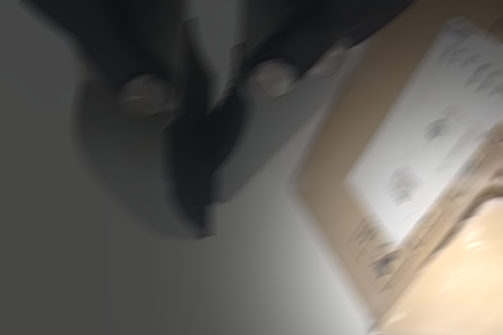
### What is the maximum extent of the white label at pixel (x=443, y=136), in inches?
approx. 5.1 in

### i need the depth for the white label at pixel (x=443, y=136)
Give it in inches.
approx. 11.0 in

